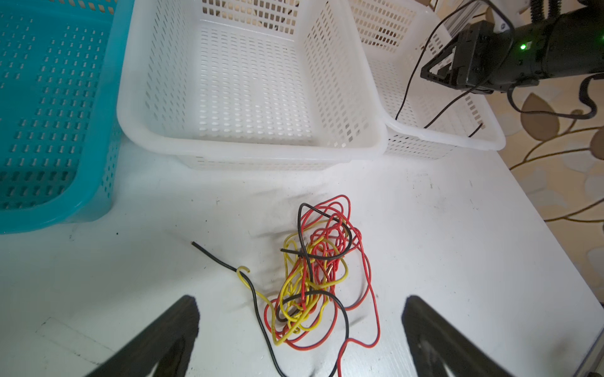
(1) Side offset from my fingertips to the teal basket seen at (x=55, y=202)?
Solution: 5.8 inches to the left
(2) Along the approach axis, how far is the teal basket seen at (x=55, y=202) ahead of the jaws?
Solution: approximately 2.0 inches
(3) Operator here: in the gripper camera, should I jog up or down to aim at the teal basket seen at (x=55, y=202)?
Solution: up
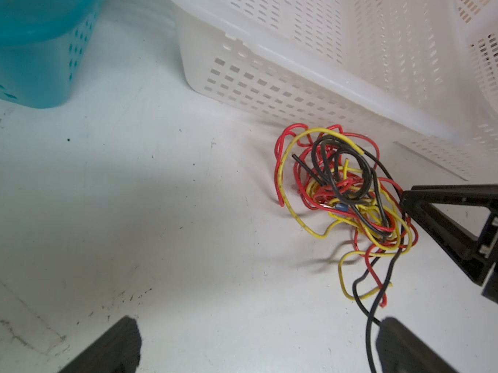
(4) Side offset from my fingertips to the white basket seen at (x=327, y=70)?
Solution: 1.6 inches to the right
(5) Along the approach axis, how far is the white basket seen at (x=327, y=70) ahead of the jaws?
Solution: approximately 3.5 inches
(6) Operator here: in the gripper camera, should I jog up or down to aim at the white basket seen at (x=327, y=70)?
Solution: up
